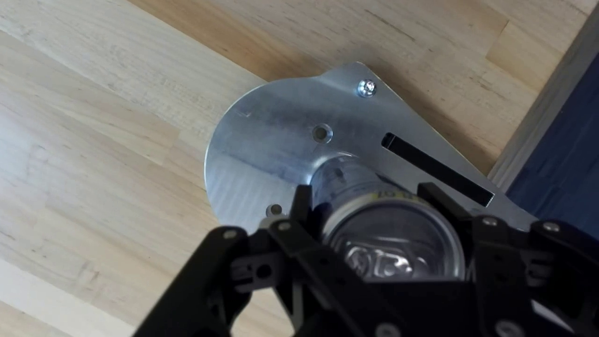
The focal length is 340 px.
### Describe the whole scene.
A black gripper holds a metal can, seen from above, over a silver-grey metal plate with holes and a dark slot. The plate lies on a light wooden surface made of joined strips. A dark blue area with a wooden edge is visible at the right.

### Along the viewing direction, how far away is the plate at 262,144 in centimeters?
Approximately 26.2cm

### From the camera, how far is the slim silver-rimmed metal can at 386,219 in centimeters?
Approximately 12.6cm

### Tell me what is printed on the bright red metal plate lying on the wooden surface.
The metal plate on the wooden surface is silver-grey, not bright red, and no printing is visible on it.

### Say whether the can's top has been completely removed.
No, the top is still on.

